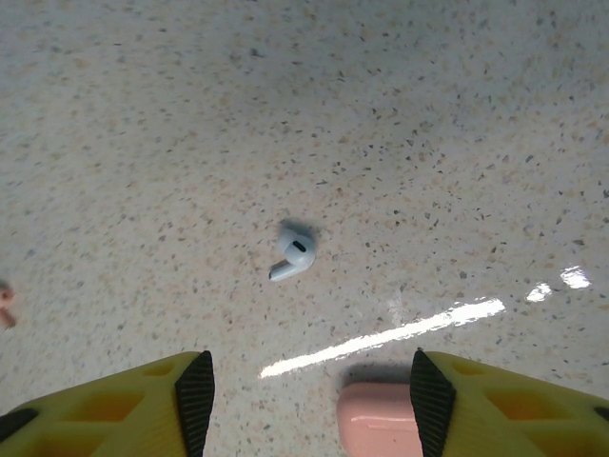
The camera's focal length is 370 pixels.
For the loose white earbud versus the pink charging case near (376, 424) in the camera frame, the vertical direction is up.
To line the pink charging case near (376, 424) up with the gripper, the robot's other arm would have to move it in this image to the left.
